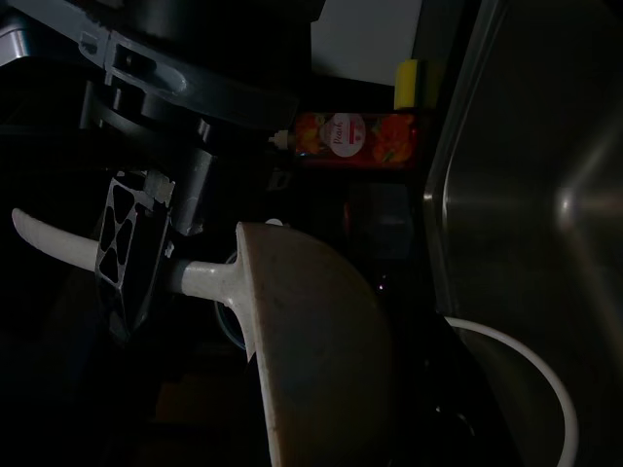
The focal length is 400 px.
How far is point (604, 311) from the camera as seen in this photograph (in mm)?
479

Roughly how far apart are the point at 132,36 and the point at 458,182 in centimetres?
54.2

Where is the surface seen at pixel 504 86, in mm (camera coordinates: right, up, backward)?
(228, 176, -480)

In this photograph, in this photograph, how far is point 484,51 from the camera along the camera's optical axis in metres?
0.461

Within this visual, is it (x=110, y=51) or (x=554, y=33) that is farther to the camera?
(x=554, y=33)

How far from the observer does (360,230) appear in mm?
648

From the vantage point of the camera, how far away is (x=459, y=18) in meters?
0.466

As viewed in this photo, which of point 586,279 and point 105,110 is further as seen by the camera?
point 586,279

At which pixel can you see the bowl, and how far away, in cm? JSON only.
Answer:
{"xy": [311, 341], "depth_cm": 6.8}

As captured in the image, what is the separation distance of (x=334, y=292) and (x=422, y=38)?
680 millimetres

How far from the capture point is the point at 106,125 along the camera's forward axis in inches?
4.43

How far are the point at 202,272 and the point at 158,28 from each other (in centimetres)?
6.5

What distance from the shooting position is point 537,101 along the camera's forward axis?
0.486m

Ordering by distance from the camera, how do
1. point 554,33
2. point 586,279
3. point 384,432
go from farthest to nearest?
point 586,279, point 554,33, point 384,432

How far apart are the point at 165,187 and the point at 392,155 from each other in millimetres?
571

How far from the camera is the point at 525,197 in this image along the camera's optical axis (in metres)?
0.567

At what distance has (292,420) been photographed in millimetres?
61

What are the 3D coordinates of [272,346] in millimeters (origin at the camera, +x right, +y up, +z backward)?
(-7, -19, -66)
